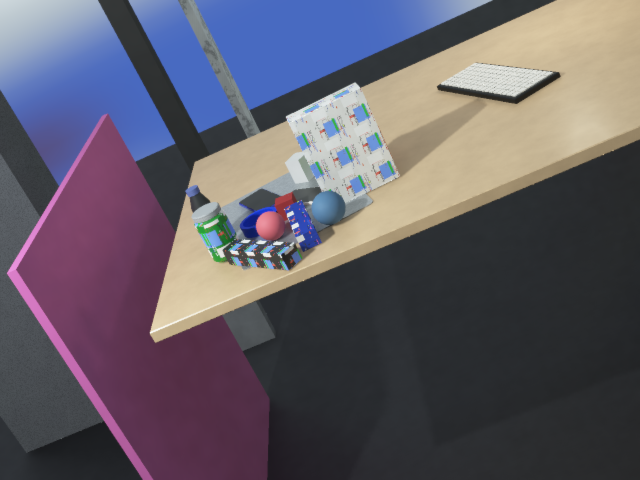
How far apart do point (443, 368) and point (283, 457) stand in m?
0.56

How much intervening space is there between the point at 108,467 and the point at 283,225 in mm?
1642

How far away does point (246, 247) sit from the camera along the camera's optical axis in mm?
2012

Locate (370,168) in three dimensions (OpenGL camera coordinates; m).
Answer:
(0.109, 0.154, -2.074)

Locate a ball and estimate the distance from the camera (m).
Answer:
(270, 225), 2.047 m

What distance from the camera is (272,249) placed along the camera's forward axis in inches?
76.47

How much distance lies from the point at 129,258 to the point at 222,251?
53.6cm

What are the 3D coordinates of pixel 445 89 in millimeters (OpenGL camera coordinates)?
(319, 382, -2450)

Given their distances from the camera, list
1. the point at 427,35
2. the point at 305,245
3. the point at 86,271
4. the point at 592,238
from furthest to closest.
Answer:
the point at 427,35 > the point at 592,238 > the point at 86,271 > the point at 305,245

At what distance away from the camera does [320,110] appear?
201.1 cm

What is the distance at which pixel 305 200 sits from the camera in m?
2.19

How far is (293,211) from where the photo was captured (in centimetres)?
208.0

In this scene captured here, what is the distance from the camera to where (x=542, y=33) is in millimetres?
2530

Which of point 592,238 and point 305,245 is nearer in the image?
point 305,245

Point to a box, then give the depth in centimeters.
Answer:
(302, 226), 198.5 centimeters

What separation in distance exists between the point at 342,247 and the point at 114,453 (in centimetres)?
182.9

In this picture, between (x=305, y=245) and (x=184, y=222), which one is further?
(x=184, y=222)

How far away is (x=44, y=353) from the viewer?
138.02 inches

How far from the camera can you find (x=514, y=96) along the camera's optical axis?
85.77 inches
